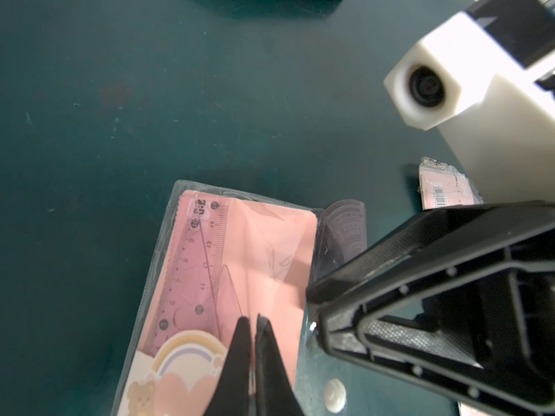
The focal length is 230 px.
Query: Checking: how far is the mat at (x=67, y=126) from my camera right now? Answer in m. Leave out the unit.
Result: 0.108
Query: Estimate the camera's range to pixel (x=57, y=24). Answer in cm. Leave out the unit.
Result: 11.3
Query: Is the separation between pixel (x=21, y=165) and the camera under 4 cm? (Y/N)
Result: N
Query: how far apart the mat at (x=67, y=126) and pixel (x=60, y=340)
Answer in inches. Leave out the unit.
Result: 3.8
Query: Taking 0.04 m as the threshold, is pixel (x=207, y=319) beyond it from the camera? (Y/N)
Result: Y
